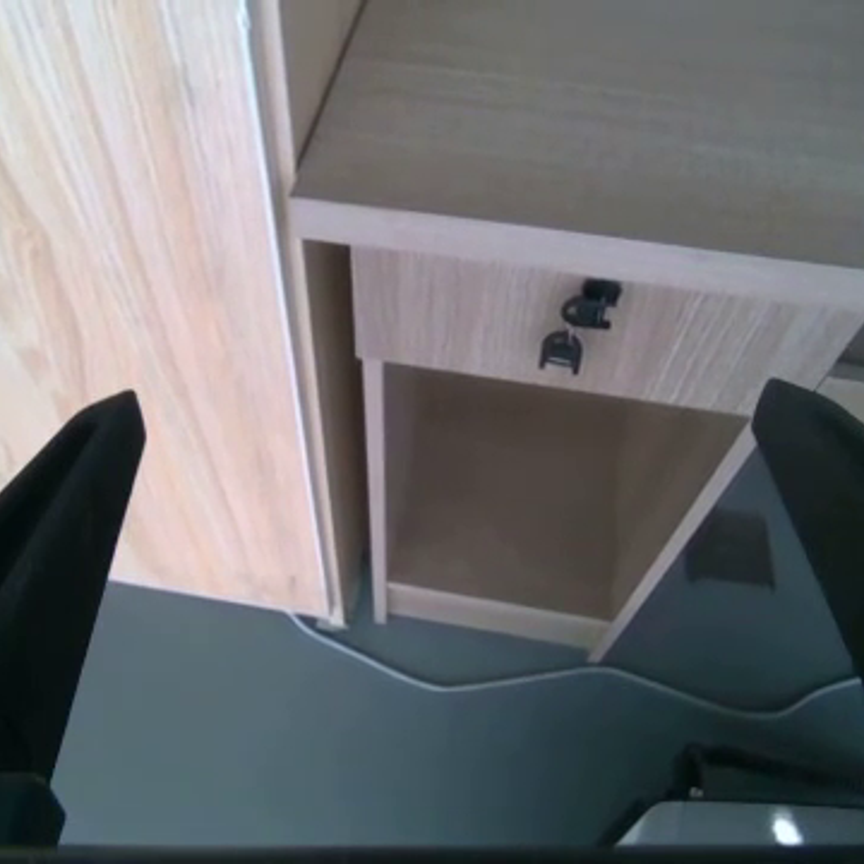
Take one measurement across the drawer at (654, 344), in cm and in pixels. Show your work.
Physical size ~ 29.3 cm
Endpoints: (356, 304), (829, 368)
Apparent size = sqrt((829 - 356)**2 + (368 - 304)**2) = 477 px
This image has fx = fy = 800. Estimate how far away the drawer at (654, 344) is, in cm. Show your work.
Distance from the camera = focal length * physical size / apparent size = 800 * 29.3 / 477 = 49.1 cm
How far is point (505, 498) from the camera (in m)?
1.001
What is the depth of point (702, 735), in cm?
96.2
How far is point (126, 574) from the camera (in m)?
1.022
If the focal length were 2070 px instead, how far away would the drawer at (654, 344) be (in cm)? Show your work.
Distance from the camera = focal length * physical size / apparent size = 2070 * 29.3 / 477 = 127.2 cm
